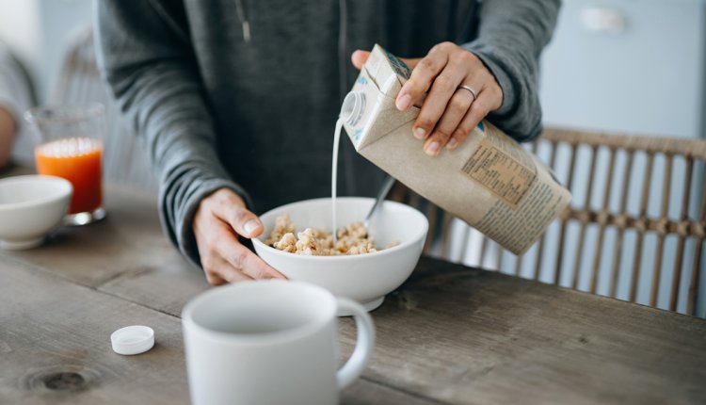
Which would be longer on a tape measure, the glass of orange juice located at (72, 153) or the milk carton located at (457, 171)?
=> The milk carton.
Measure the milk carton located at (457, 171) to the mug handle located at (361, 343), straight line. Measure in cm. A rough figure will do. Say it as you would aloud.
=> Twenty centimetres.
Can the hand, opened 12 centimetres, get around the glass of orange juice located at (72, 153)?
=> Yep.
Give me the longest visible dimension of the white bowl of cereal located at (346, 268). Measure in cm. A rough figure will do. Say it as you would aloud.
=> Thirteen centimetres.
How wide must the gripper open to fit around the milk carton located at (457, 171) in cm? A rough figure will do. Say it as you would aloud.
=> Eight centimetres.
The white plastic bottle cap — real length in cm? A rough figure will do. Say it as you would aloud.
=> Three centimetres.
